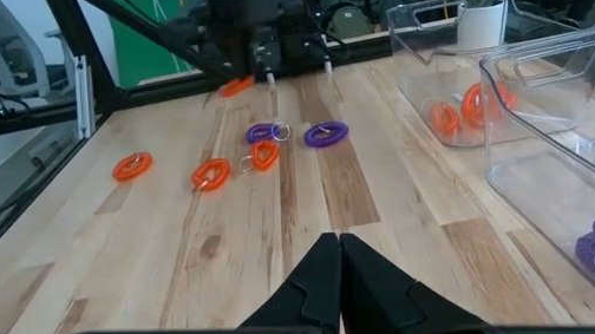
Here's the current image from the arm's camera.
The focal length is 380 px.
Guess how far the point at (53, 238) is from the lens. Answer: approximately 16.2 in
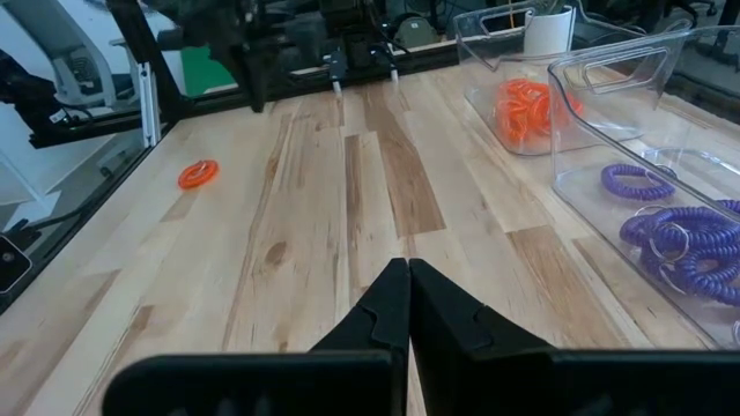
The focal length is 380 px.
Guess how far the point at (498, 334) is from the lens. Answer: approximately 2.5 in
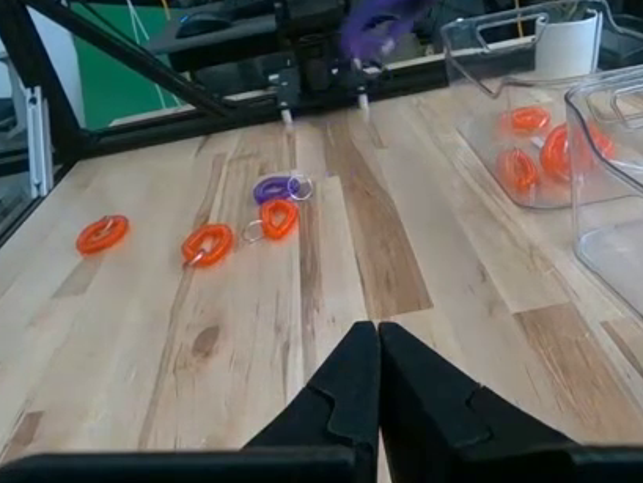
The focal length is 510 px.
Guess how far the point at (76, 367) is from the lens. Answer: approximately 14.0 in
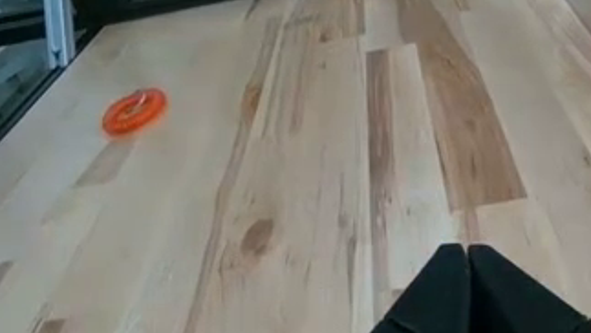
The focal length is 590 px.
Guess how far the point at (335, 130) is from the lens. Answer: approximately 17.0 in
